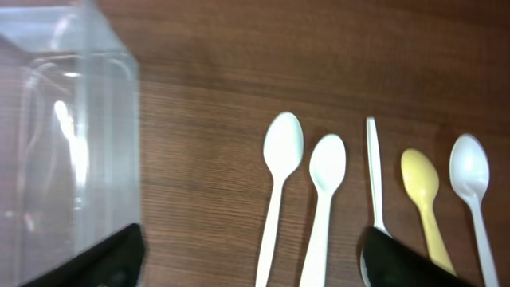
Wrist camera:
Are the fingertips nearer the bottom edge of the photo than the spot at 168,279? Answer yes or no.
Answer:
No.
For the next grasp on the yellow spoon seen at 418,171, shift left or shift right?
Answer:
Right.
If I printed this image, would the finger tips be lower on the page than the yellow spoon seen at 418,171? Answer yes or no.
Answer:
Yes.
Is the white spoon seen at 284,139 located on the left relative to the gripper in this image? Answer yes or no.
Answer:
No.
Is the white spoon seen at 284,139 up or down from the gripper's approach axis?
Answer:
Down.
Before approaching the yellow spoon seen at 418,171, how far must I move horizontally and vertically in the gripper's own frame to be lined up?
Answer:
Right by 0.15 m / down by 0.05 m.
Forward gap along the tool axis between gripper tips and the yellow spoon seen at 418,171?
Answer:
0.14 m.
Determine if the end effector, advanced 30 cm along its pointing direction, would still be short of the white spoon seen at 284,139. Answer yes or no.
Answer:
No.
